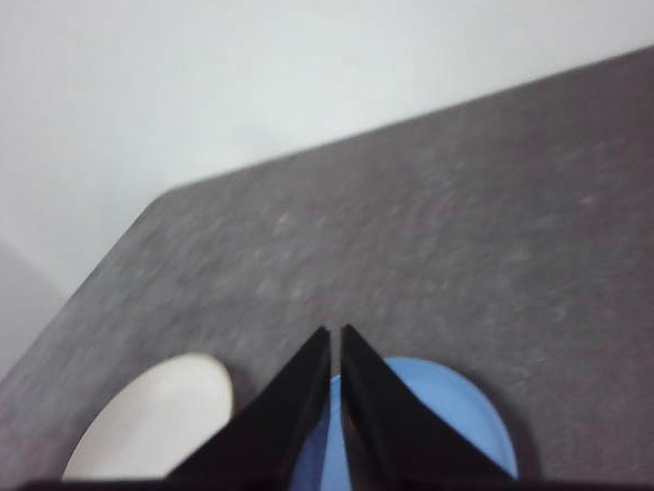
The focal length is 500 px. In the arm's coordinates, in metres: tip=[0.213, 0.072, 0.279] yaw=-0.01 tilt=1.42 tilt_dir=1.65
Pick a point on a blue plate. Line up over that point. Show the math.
Blue plate: at (443, 390)
Where the gripper would land: below the image
Gap right in the image ≈ -0.035 m
Gap up in the image ≈ 0.176 m
Image right, in the arm's axes = (cos(yaw), sin(yaw)) = (cos(-0.01), sin(-0.01)) = (1.000, -0.010)
Image up, in the arm's axes = (-sin(yaw), cos(yaw)) = (0.010, 1.000)
Move = gap right × image right + gap up × image up = -0.035 × (1.000, -0.010) + 0.176 × (0.010, 1.000) = (-0.033, 0.176) m
Target = tip + move = (0.213, 0.072) + (-0.033, 0.176) = (0.180, 0.248) m
Distance to move = √((-0.033)² + 0.176²) = 0.179 m
Already lined up (within 0.02 m)? 0.179 ≥ 0.02, so no
